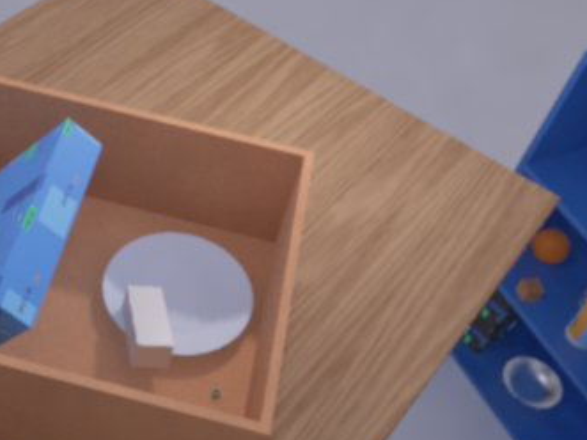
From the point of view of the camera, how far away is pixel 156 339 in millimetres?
1039

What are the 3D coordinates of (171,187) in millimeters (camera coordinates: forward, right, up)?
(1209, -161, 44)

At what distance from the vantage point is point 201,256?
1202mm

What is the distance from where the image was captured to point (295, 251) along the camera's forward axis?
103.8 cm

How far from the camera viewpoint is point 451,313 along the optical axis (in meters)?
1.258

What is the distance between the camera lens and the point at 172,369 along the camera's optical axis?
1092mm

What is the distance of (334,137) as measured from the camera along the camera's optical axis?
1.438 m

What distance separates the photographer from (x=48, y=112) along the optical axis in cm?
113.7

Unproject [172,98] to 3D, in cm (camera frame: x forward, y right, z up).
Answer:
(141.7, -18.6, 18.8)

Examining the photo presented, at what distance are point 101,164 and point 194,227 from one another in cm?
15.4

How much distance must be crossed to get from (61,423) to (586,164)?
1418 mm

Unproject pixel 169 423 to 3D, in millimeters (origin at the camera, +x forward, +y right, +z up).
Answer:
(887, -120, -198)

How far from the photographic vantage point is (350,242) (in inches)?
51.22

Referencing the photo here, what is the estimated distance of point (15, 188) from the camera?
103.8 centimetres
